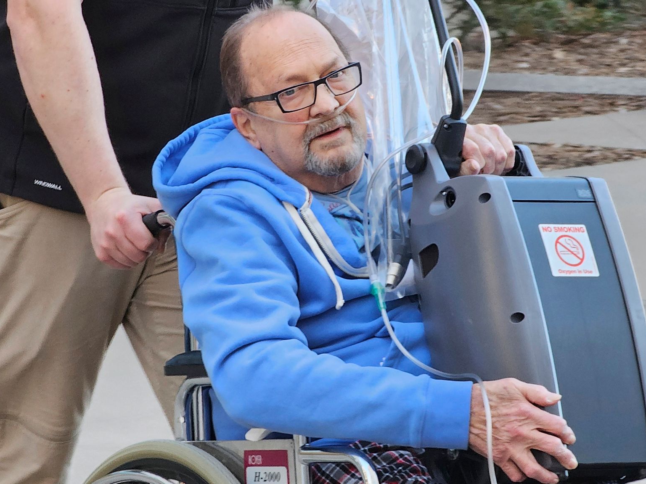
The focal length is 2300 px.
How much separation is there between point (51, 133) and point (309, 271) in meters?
0.68

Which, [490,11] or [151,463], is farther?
[490,11]

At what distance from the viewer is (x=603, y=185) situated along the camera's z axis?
4.12 m

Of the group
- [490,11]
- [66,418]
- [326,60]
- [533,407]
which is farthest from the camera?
[490,11]

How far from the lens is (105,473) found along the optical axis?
459cm

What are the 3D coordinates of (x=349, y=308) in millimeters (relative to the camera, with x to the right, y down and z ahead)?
(49, 124, 4270)

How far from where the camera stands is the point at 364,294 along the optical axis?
4262 mm

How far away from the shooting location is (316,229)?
13.8 ft

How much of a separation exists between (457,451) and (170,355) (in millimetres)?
1448

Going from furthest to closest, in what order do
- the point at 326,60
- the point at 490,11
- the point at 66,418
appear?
the point at 490,11, the point at 66,418, the point at 326,60

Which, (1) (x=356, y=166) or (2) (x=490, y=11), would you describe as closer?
(1) (x=356, y=166)

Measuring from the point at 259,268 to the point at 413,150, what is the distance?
0.44 m

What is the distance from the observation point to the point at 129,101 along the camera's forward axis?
16.4ft

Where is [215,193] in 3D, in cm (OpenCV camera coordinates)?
(-19, -9, 416)

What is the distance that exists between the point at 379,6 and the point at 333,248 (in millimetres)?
748

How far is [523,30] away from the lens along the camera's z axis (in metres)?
20.6

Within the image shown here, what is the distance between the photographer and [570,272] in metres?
3.92

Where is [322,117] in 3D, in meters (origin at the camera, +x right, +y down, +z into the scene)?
(0.00, -0.24, 4.36)

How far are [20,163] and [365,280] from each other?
1031 mm

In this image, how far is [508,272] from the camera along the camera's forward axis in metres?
3.83

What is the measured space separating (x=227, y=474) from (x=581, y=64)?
15.3m

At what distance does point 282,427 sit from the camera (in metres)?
3.82
